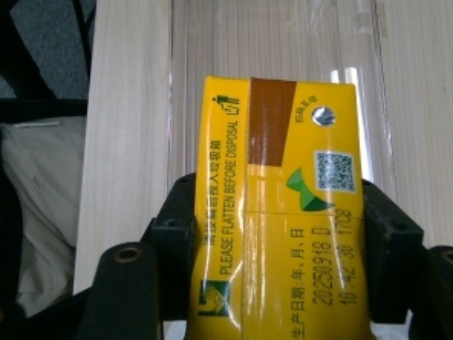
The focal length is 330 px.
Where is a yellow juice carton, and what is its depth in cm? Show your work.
Position in the image: (277, 297)
Edges: (195, 211), (362, 216)
Size in the image = sqrt((362 - 195)**2 + (216 - 211)**2) = 167 px
Physical size ~ 4.0 cm
Distance = focal length * physical size / size in the image = 330 * 4.0 / 167 = 7.9 cm
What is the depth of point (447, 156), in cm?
31.0
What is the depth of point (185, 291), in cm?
7.6
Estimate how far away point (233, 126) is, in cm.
8.6
